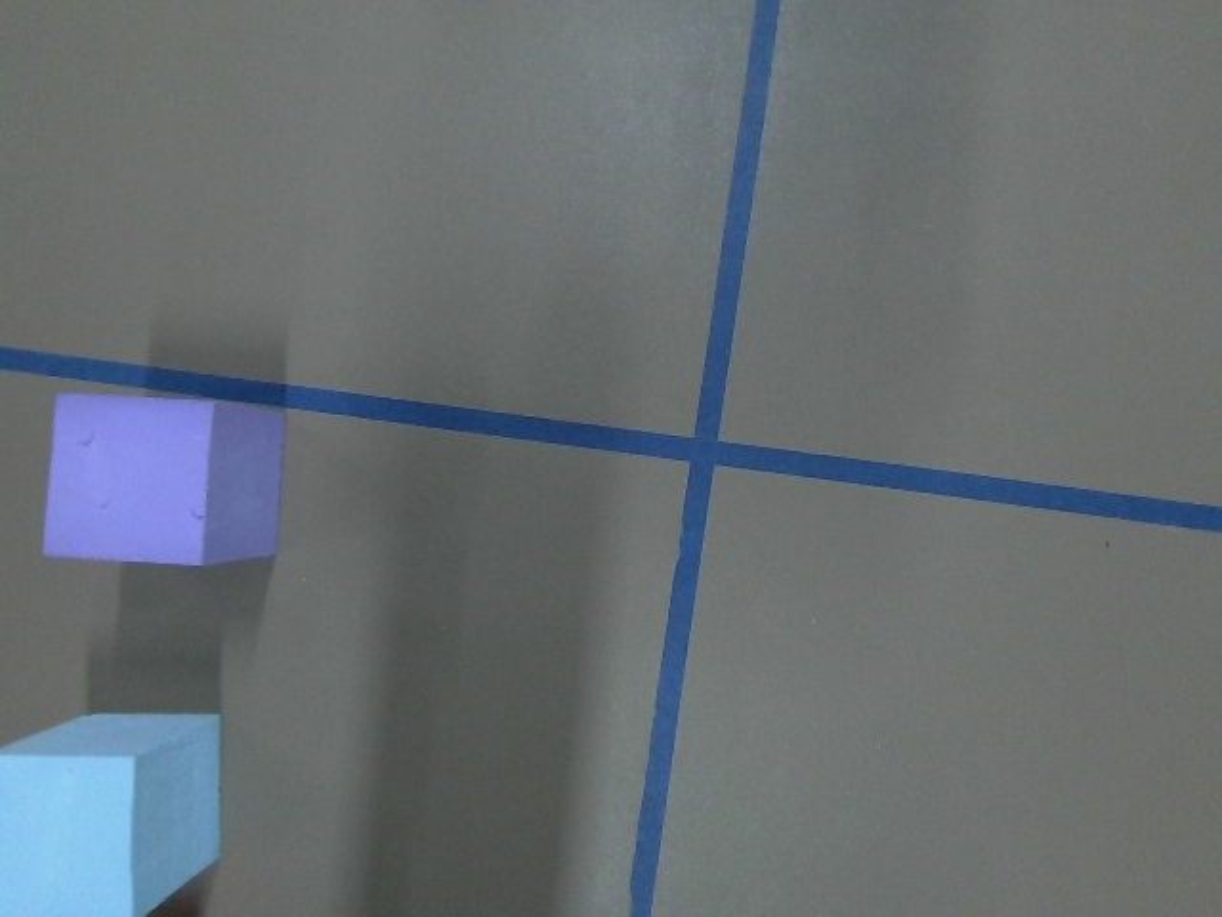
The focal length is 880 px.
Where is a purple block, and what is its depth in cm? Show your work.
Location: (159, 478)
Opposite edges: (159, 563), (169, 399)
Size in pixels = sqrt((169 - 159)^2 + (563 - 399)^2) = 164 px
Physical size: about 6.0 cm
Distance = focal length * physical size / size in pixels = 880 * 6.0 / 164 = 32.2 cm
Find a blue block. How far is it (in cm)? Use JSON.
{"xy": [107, 793], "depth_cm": 31.5}
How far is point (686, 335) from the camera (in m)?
0.37
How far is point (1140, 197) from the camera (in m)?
0.36
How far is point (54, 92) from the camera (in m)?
0.39
